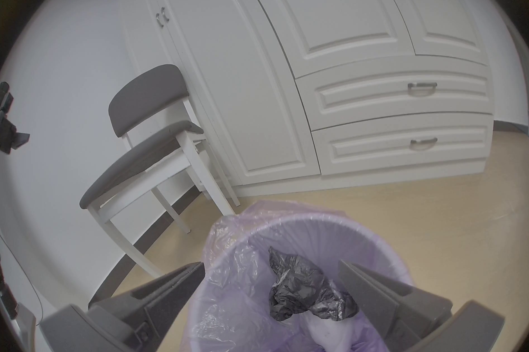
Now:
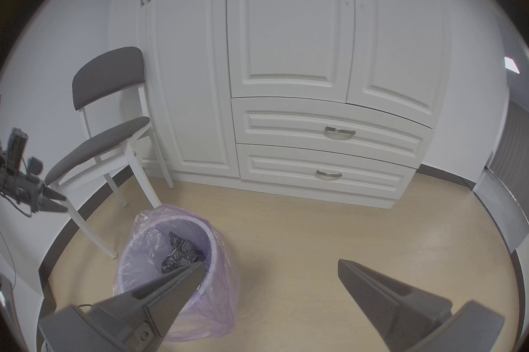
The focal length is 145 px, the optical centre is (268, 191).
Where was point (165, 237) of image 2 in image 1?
[264, 256]
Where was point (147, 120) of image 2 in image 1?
[200, 129]
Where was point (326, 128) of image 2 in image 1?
[409, 85]
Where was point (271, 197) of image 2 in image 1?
[361, 189]
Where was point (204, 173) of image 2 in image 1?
[274, 179]
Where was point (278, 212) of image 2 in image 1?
[379, 203]
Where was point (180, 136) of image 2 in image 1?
[241, 142]
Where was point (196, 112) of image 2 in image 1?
[256, 108]
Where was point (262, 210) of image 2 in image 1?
[358, 205]
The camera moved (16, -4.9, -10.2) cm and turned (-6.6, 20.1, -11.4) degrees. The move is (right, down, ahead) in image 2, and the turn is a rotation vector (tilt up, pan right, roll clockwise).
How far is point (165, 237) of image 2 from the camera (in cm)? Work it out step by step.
Same point in image 1: (264, 256)
Lens distortion: too large to triangulate
Estimated depth: about 30.4 cm
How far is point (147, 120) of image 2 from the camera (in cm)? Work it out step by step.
Same point in image 1: (200, 129)
Lens distortion: too large to triangulate
Estimated depth: about 47.2 cm
